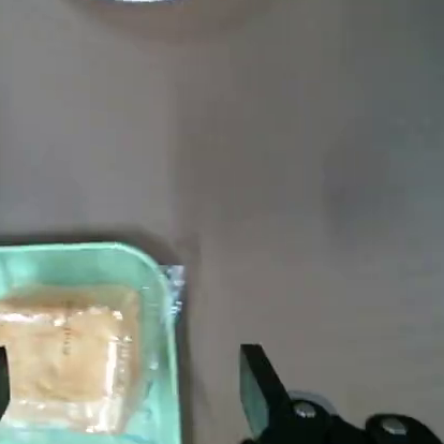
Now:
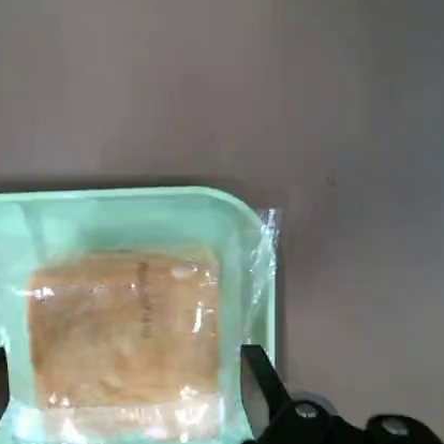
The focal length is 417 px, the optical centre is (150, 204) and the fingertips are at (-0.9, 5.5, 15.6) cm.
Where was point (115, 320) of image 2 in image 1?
[48, 341]
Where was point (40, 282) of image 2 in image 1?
out of view
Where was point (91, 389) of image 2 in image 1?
[29, 390]
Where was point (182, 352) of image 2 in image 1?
[94, 366]
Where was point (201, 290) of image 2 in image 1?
[109, 322]
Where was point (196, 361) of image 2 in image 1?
[103, 374]
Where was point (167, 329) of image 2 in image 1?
[84, 349]
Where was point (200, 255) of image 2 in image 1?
[114, 295]
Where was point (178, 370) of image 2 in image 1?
[90, 379]
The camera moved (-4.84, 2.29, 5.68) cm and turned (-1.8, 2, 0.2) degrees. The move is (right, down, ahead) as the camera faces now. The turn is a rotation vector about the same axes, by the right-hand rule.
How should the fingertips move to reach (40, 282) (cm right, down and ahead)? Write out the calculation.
In image 1: out of view, so can't triangulate
Depth ≈ 18.0 cm
Right of the camera = (x - centre x) × depth / focal length = (40 - 150) × 18.0 / 417 = -4.7 cm
Down from the camera = (y - centre y) × depth / focal length = (282 - 204) × 18.0 / 417 = 3.4 cm
Offset = (right, down, depth) - fingertips = (-4.7, 3.4, 18.0) - (-0.9, 5.5, 15.6) = (-3.8, -2.1, 2.4) cm
Would closing now pinch that exact spot? no
